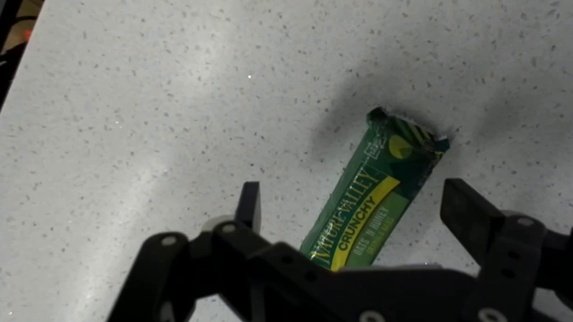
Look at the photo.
Depth ordering question: the spot at (363, 309) in front of the spot at (384, 157) relative to the camera? yes
How far is the spot at (458, 255) from the bar seen at (368, 195)? around 0.084 m
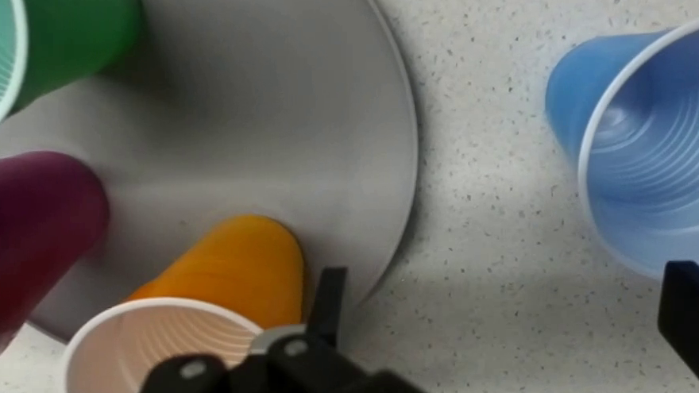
Depth ordering question: the spot at (678, 87) in front of the spot at (634, 390) relative to the camera? yes
How far is the spot at (620, 8) from the spot at (678, 87)? around 0.048 m
